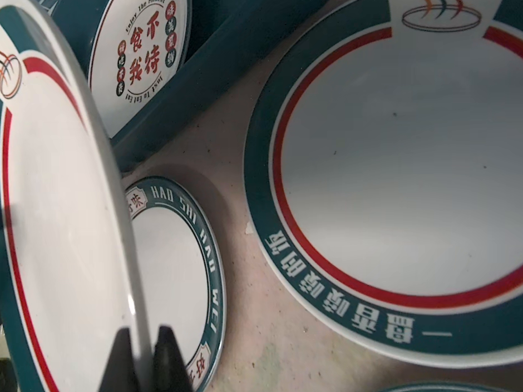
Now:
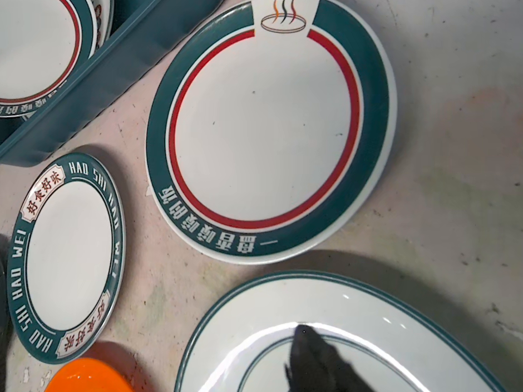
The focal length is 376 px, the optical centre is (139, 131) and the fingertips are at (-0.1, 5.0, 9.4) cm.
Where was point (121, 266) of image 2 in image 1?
[222, 319]
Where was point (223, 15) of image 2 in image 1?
[341, 9]
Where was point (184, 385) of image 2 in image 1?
out of view
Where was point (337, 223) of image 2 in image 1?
out of view
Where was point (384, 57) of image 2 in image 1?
out of view
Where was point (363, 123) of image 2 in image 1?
out of view
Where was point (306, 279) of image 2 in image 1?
out of view
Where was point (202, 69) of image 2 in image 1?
[313, 82]
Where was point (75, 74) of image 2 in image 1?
[155, 98]
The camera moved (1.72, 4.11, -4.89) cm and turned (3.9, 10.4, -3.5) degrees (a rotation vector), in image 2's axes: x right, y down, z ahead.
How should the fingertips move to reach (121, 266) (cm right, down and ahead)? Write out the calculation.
In image 1: (222, 319)
Lens distortion: small
Corrected for the turn = (222, 319) rotated by (-3.9, -10.4, 3.5) degrees = (142, 351)
Disparity in y = 351 - 266 = 85 px
Pixels from centre = 351 - 131 = 220 px
Depth = (focal length · move down - pixels from centre · move ahead) / disparity = (376 · 4.11 - 220 · (-4.89)) / 85 = (1545.36 - (-1075.8)) / 85 = 2621.16 / 85 = 30.8 cm
Right of the camera ≈ -1.5 cm
Down from the camera ≈ 10.4 cm
From the fingertips = (right, down, depth) - fingertips = (-1.5, 10.4, 30.8) - (-0.1, 5.0, 9.4) = (-1.4, 5.4, 21.4) cm
Between the fingers? no
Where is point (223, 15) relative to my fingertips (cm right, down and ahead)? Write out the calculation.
In image 1: (341, 9)
Lens distortion: small
Corrected for the turn = (341, 9) rotated by (-3.9, -10.4, 3.5) degrees = (263, 54)
Disparity in x = 263 - 223 = 40 px
Pixels from centre = 263 - 139 = 124 px
Depth = (focal length · move right - pixels from centre · move ahead) / disparity = (376 · 1.72 - 124 · (-4.89)) / 40 = (646.72 - (-606.36)) / 40 = 1253.08 / 40 = 31.3 cm
Right of the camera ≈ 7.0 cm
Down from the camera ≈ -9.0 cm
From the fingertips = (right, down, depth) - fingertips = (7.0, -9.0, 31.3) - (-0.1, 5.0, 9.4) = (7.1, -14.0, 21.9) cm
Between the fingers? no
